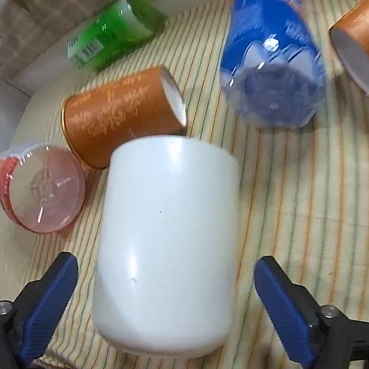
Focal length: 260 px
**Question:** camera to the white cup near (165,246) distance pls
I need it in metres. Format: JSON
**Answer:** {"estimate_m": 0.104}

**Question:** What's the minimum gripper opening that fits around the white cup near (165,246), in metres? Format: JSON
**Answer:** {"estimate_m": 0.066}

